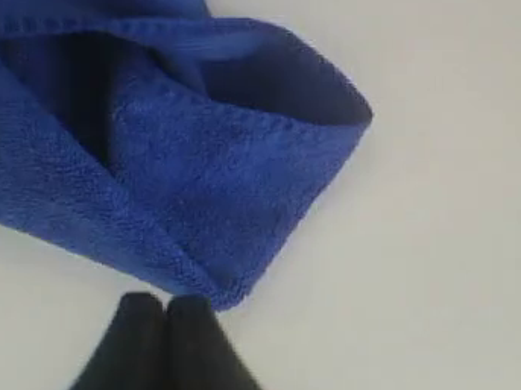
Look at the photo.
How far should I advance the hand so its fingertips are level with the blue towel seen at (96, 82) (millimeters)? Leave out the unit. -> 126
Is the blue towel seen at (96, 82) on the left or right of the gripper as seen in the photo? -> left
